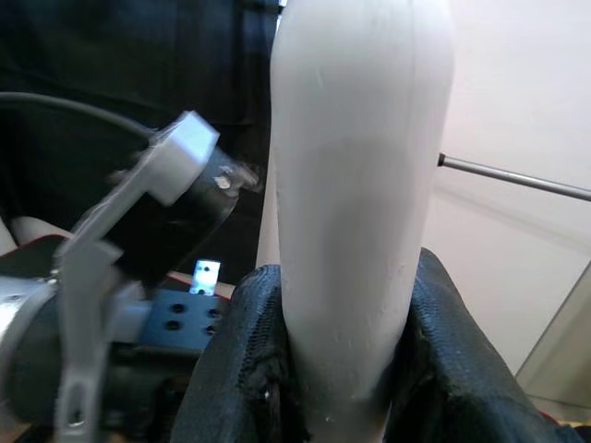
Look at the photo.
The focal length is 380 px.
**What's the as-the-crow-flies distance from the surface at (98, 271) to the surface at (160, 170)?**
3.9 cm.

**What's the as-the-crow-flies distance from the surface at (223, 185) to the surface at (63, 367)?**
9.0 cm.

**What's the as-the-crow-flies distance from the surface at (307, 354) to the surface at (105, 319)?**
9.0 cm.

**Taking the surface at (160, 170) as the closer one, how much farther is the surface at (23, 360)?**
3.0 cm.

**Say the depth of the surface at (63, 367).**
13.4 cm.

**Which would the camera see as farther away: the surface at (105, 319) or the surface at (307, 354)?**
The surface at (105, 319).

